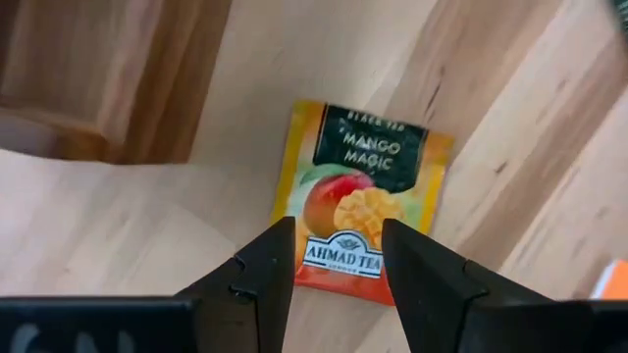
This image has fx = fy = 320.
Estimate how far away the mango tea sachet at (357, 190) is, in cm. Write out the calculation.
Real size ~ 7.3 cm
Endpoints: (335, 291), (375, 116)
Apparent size = sqrt((375 - 335)**2 + (291 - 116)**2) = 180 px
Depth = focal length * real size / apparent size = 320 * 7.3 / 180 = 13.0 cm
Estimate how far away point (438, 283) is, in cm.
6.9
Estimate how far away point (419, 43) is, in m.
0.129
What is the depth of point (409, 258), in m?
0.083
